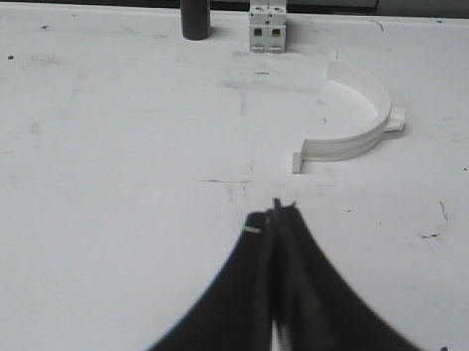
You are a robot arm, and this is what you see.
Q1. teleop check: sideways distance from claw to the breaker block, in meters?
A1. left 0.004

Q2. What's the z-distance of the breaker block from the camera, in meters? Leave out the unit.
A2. 0.465

